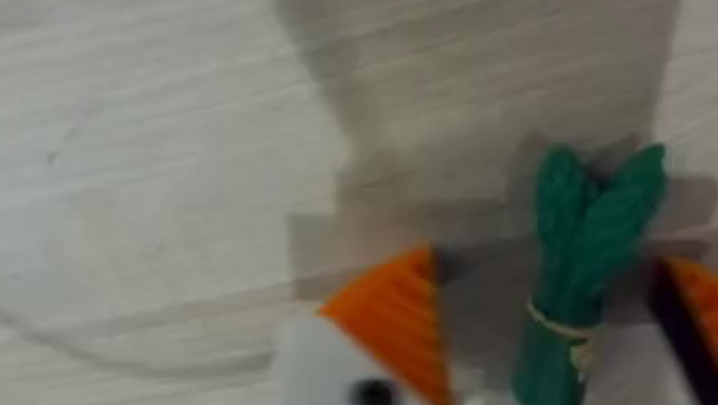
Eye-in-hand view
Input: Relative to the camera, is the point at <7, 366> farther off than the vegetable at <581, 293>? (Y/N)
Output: Y.
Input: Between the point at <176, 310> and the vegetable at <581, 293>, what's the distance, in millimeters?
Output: Estimated: 130 mm.
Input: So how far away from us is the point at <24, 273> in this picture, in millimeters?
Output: About 205 mm from the camera.
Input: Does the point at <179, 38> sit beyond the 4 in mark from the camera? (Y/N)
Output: Y.
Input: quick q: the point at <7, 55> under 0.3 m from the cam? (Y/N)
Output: Y.
